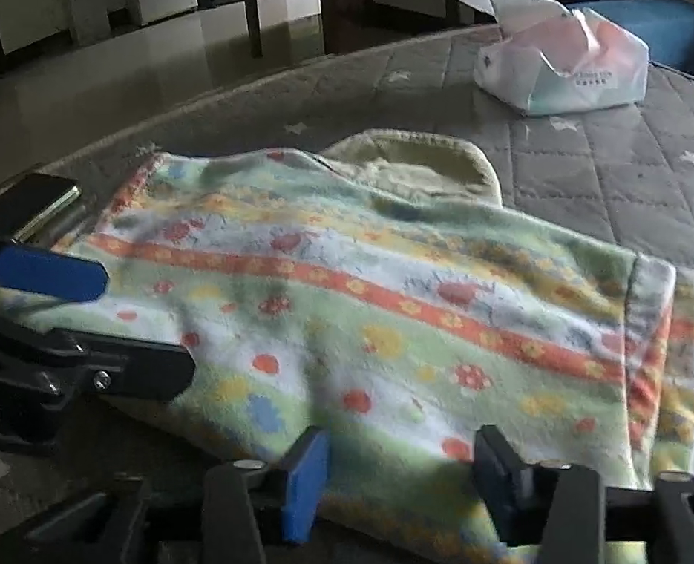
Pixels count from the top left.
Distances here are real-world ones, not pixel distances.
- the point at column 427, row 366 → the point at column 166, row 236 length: 0.147 m
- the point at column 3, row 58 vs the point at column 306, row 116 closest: the point at column 306, row 116
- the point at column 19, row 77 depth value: 3.669 m
